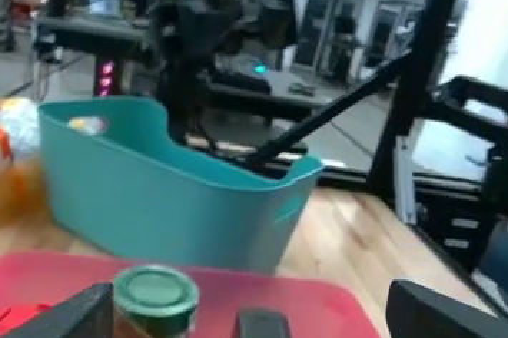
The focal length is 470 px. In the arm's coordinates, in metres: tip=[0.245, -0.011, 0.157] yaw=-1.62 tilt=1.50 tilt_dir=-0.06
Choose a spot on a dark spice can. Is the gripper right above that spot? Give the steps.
Dark spice can: at (262, 332)
Where the gripper would land: below the image
Offset right in the image ≈ 0.035 m
Offset up in the image ≈ 0.114 m
Image right, in the arm's axes = (cos(yaw), sin(yaw)) = (cos(-1.62), sin(-1.62)) = (-0.049, -0.999)
Image up, in the arm's axes = (-sin(yaw), cos(yaw)) = (0.999, -0.049)
Move = offset right × image right + offset up × image up = 0.035 × (-0.049, -0.999) + 0.114 × (0.999, -0.049) = (0.112, -0.041) m
New position = tip + move = (0.245, -0.011) + (0.112, -0.041) = (0.357, -0.052) m
Distance to move = √(0.112² + (-0.041)²) = 0.119 m
Lined up (within 0.02 m)? 0.119 ≥ 0.02, so no
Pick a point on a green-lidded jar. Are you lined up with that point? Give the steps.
Green-lidded jar: at (156, 290)
Where the gripper would land: below the image
Offset right in the image ≈ -0.025 m
Offset up in the image ≈ 0.100 m
Image right, in the arm's axes = (cos(yaw), sin(yaw)) = (cos(-1.62), sin(-1.62)) = (-0.049, -0.999)
Image up, in the arm's axes = (-sin(yaw), cos(yaw)) = (0.999, -0.049)
Move = offset right × image right + offset up × image up = -0.025 × (-0.049, -0.999) + 0.100 × (0.999, -0.049) = (0.101, 0.020) m
New position = tip + move = (0.245, -0.011) + (0.101, 0.020) = (0.346, 0.009) m
Distance to move = √(0.101² + 0.020²) = 0.103 m
Lined up (within 0.02 m)? 0.103 ≥ 0.02, so no
